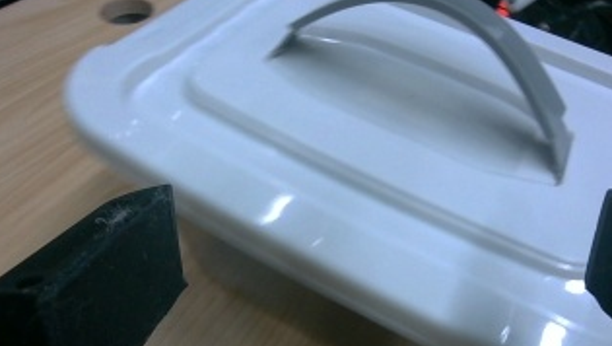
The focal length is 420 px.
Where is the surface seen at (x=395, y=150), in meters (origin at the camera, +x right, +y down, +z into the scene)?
(0.035, -0.009, 0.165)

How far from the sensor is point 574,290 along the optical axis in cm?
12.6

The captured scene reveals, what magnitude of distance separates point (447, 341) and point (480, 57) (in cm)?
14.5

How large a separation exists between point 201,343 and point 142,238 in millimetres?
181

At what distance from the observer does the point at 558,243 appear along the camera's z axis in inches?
5.48

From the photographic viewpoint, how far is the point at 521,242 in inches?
5.48

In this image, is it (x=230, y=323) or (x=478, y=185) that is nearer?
(x=478, y=185)

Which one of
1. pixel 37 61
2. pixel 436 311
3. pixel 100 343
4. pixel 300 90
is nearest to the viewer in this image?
pixel 100 343

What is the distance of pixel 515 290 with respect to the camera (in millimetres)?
129

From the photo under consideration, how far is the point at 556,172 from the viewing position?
0.16 meters

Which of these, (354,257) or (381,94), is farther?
(381,94)

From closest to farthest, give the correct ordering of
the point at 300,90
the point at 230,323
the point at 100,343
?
the point at 100,343 → the point at 300,90 → the point at 230,323

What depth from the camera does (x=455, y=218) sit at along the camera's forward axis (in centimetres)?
14.5

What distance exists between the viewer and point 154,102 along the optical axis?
0.592 ft

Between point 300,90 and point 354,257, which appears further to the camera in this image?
point 300,90

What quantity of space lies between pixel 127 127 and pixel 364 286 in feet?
0.35

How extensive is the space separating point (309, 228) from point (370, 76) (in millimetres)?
87

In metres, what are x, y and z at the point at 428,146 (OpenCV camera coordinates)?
(0.049, -0.011, 0.167)

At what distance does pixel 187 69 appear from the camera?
19.4 centimetres

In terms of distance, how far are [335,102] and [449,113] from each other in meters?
0.05

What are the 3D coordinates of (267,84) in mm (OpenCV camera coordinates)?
(-16, -38, 187)

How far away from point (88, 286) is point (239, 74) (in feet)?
0.46

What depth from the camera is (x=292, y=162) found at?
161mm
